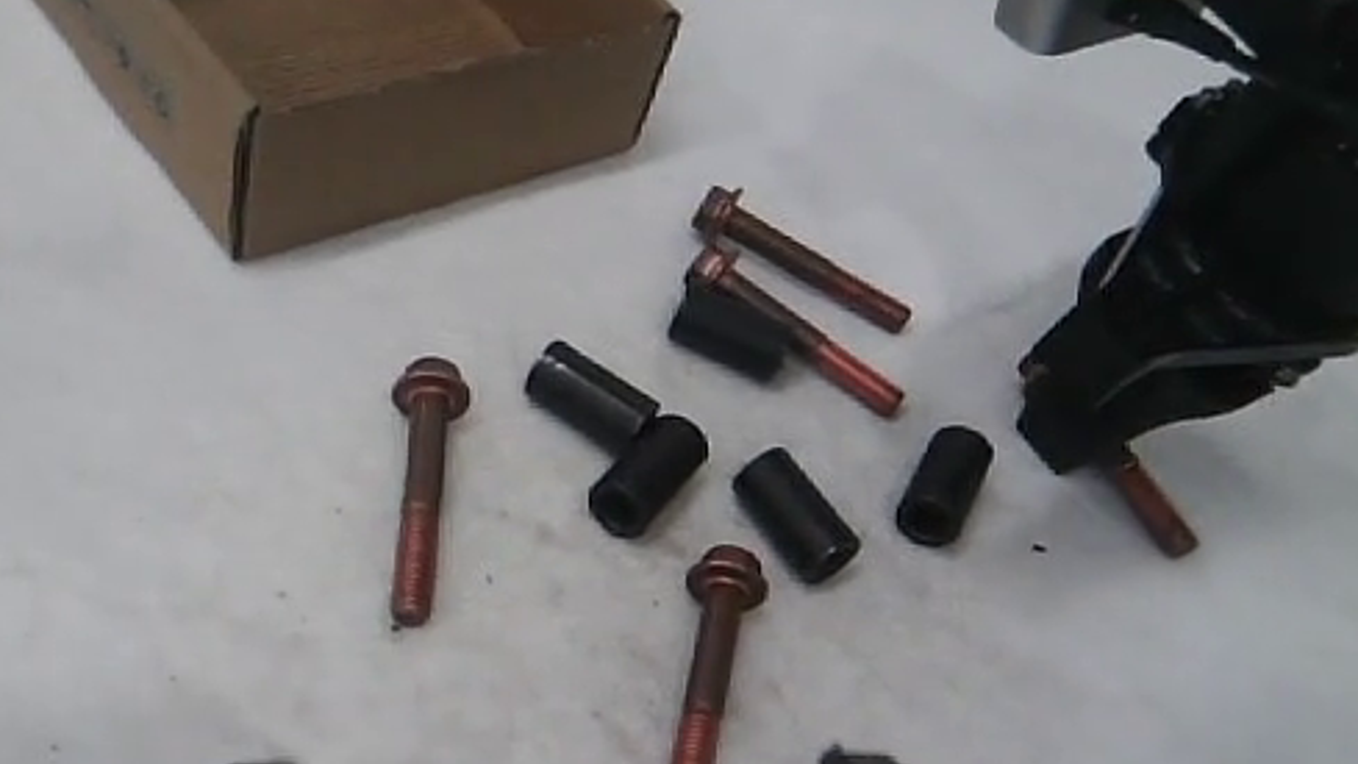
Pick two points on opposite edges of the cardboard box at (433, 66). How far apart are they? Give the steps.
Actual size ≈ 17.5 cm
Opposite edges: (84, 66), (662, 66)
Size in pixels = 662 − 84 = 578 px
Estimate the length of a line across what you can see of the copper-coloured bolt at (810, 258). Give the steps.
Actual size ≈ 7.2 cm
Opposite edges: (703, 205), (909, 308)
Size in pixels = √((909 − 703)² + (308 − 205)²) = 230 px
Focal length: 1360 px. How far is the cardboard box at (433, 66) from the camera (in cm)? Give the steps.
Depth = focal length × actual size ÷ size in pixels = 1360 × 17.5 ÷ 578 = 41.2 cm
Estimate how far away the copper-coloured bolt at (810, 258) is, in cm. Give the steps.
Depth = focal length × actual size ÷ size in pixels = 1360 × 7.2 ÷ 230 = 42.6 cm
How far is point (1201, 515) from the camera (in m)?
0.415
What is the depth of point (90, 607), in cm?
30.7
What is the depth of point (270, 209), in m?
0.372
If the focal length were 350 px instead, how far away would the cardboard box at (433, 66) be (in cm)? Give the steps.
Depth = focal length × actual size ÷ size in pixels = 350 × 17.5 ÷ 578 = 10.6 cm
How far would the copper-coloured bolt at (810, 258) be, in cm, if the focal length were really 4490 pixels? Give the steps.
Depth = focal length × actual size ÷ size in pixels = 4490 × 7.2 ÷ 230 = 140.6 cm
